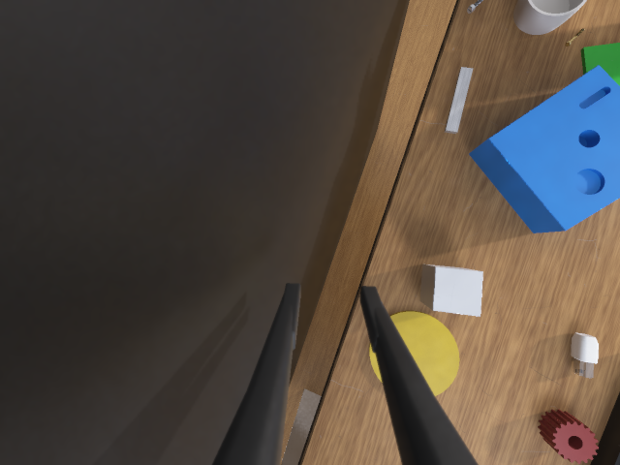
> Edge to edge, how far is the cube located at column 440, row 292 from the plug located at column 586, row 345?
0.11 m.
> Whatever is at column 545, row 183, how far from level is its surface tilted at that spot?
0 deg.
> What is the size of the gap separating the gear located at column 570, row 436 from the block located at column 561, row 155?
0.18 m.
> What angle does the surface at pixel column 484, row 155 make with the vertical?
0 deg.
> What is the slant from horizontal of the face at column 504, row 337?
0 deg.
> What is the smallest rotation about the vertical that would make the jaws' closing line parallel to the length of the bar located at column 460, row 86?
77 deg.
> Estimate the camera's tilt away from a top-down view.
10 deg.
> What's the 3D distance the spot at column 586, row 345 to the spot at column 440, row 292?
0.15 m.
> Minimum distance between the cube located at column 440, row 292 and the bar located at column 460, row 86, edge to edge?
0.15 m.
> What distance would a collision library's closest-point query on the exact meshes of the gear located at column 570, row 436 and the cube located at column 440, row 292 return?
0.13 m.
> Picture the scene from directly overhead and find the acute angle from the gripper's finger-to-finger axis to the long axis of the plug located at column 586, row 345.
86 deg.
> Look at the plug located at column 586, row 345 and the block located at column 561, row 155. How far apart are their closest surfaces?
0.11 m.
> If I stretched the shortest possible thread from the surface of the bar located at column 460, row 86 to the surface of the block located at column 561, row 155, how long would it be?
0.03 m.
